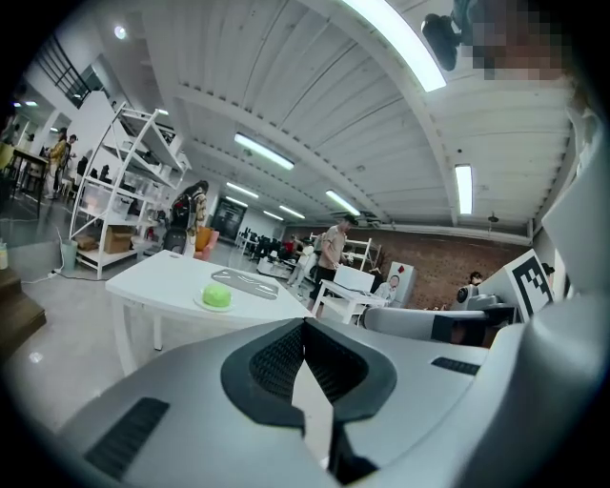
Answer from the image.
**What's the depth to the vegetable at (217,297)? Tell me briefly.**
It's roughly 0.43 metres from the lens.

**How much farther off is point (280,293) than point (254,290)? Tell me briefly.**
0.11 metres more distance.

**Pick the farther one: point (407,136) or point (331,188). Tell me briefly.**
Point (331,188) is the more distant one.

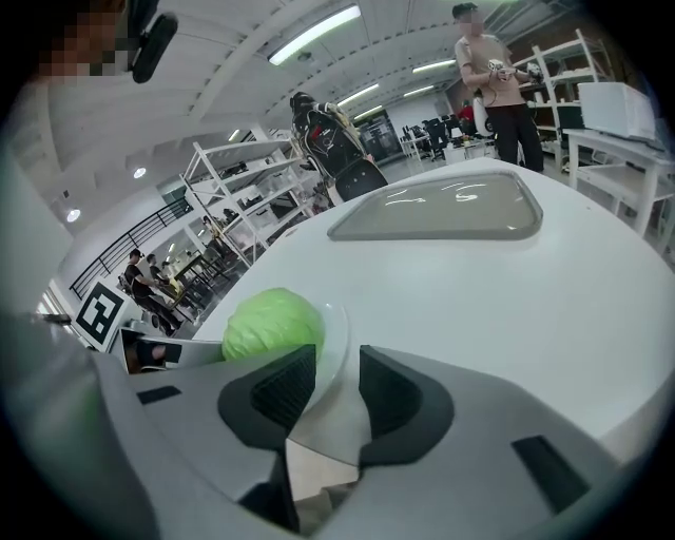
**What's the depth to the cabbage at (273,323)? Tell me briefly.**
It's roughly 0.11 metres from the lens.

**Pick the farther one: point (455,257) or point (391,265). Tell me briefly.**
Point (391,265) is the more distant one.

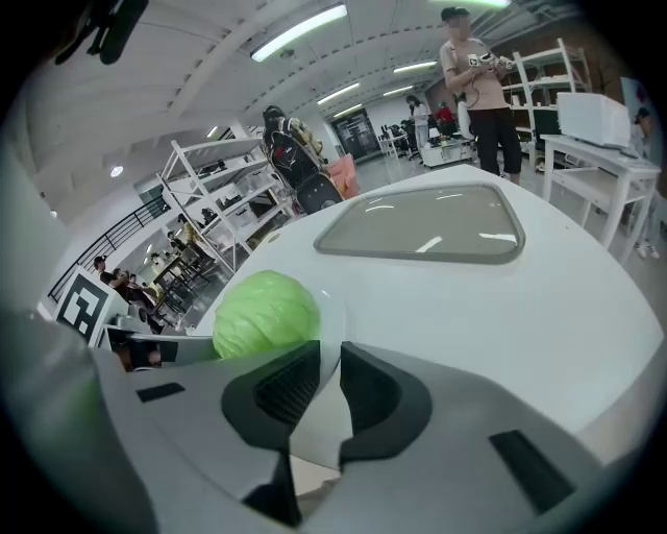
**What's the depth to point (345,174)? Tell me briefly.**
It's roughly 2.11 metres from the lens.

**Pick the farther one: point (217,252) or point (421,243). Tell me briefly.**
Point (217,252) is the more distant one.

